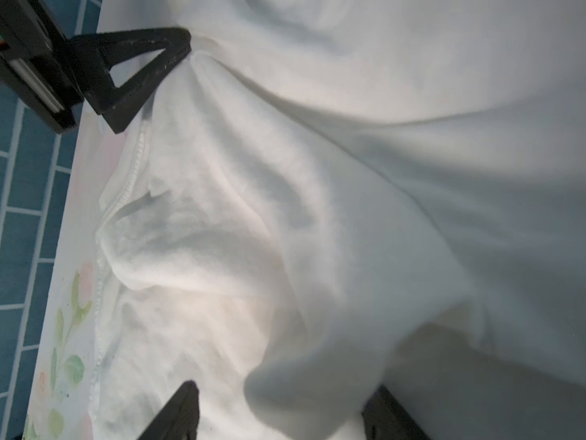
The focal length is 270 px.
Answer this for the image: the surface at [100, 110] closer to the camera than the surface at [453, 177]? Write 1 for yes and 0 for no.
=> 0
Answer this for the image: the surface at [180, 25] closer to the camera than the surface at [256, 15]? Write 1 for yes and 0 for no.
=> 0
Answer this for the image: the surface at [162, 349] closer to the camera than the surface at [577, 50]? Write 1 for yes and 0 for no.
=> 0
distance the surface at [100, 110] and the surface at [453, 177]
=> 7.5 in
